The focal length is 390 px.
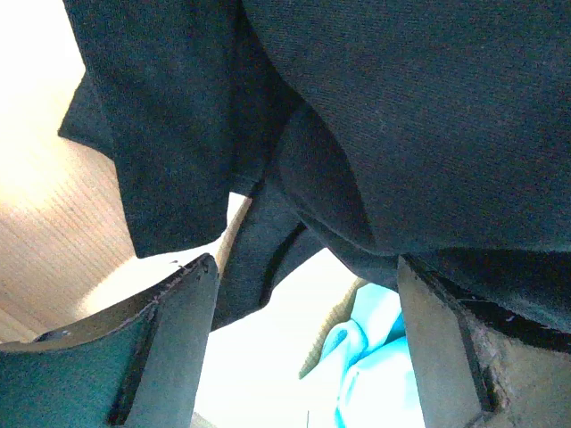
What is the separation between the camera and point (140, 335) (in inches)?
3.18

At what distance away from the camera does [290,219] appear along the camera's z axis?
0.643ft

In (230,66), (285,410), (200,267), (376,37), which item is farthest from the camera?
(285,410)

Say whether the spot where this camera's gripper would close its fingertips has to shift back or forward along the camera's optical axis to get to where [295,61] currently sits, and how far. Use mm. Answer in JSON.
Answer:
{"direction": "back", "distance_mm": 32}

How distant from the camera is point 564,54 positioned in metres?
0.066

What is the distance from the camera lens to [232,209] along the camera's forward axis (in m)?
0.189

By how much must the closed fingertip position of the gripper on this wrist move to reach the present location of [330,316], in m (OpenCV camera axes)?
(0.019, 0.044, 0.086)

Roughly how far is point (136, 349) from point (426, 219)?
70 mm

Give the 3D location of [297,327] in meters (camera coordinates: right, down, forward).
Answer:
(0.007, 0.066, 0.222)

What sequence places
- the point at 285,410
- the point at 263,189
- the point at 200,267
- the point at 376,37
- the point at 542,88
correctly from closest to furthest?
the point at 542,88 < the point at 376,37 < the point at 200,267 < the point at 263,189 < the point at 285,410

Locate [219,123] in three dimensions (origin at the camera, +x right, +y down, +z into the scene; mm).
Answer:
(-26, -37, 158)

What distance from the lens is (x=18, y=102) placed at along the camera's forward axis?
0.135 meters

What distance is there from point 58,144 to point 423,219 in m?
0.129

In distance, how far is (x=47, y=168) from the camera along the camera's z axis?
14.2cm

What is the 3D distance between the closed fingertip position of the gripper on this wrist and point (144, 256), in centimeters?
6.3

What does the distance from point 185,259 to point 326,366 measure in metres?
0.103

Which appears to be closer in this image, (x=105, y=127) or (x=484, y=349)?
(x=484, y=349)

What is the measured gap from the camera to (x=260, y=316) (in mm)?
206

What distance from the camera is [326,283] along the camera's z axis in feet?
0.754

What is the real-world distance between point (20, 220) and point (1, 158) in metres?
0.022

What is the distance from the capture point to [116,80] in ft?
0.429

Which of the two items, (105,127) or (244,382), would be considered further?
(244,382)

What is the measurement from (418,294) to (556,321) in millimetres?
37

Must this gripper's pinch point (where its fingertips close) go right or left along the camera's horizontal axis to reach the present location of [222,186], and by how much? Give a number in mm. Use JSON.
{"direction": "left", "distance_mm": 34}

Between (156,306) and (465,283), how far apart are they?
0.089 metres

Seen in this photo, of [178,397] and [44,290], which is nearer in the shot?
[178,397]

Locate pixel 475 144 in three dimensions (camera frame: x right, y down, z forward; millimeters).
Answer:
(40, -15, 78)
